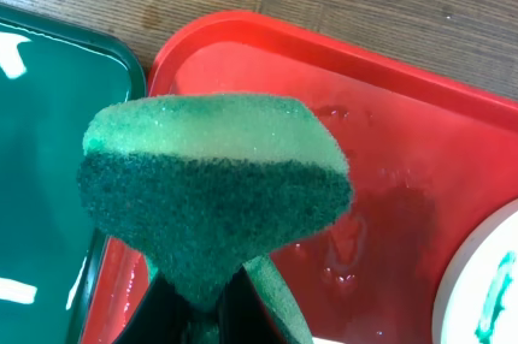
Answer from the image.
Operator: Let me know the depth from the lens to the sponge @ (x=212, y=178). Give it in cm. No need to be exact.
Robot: 7 cm
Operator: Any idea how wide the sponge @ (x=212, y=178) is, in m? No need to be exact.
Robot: 0.04 m
